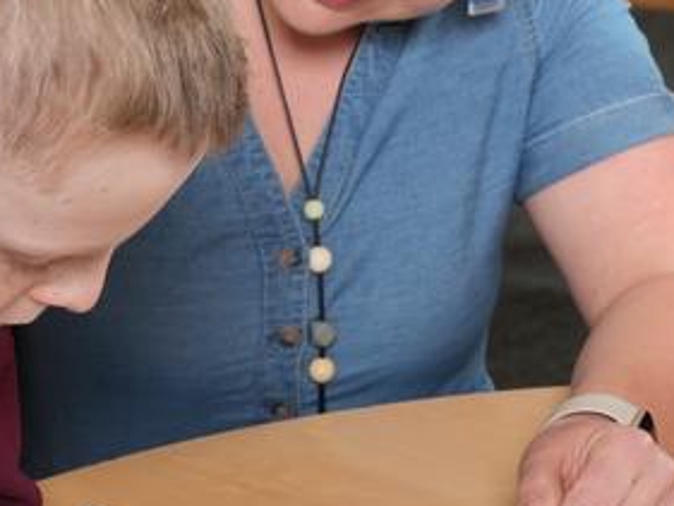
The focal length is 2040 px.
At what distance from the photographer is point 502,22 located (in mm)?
1498

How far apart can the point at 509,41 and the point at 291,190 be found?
193 mm

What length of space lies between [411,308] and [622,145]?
0.19 m

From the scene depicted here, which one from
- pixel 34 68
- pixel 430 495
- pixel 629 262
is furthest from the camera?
pixel 629 262

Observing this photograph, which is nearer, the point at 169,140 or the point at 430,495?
the point at 169,140

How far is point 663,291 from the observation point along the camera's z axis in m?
1.42

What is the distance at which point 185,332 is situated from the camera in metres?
1.50

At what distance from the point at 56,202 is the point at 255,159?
589 millimetres

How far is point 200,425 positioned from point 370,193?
22cm

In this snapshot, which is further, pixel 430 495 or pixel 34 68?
pixel 430 495

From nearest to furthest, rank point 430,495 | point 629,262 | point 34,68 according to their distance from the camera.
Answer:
point 34,68 → point 430,495 → point 629,262

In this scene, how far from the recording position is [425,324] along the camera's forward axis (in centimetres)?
152

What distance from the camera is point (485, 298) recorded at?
5.18 ft

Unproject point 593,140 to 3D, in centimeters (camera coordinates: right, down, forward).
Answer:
(18, -8, 149)

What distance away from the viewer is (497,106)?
150 cm

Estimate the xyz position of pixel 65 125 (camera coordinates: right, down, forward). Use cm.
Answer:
(-11, -5, 86)

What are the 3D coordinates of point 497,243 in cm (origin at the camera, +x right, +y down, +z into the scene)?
(12, -1, 157)

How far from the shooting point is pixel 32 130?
853 millimetres

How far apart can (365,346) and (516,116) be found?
20 cm

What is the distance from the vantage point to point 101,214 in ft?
2.95

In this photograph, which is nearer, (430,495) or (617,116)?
(430,495)

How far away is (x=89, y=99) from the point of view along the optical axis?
2.80ft

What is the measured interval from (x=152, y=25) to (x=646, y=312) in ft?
2.04
